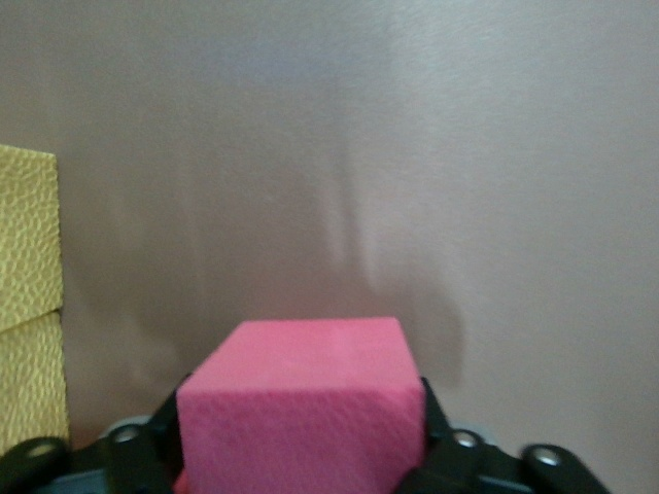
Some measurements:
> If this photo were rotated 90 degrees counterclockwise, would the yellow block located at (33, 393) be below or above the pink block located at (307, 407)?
below
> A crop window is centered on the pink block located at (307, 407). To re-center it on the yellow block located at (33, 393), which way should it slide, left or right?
left
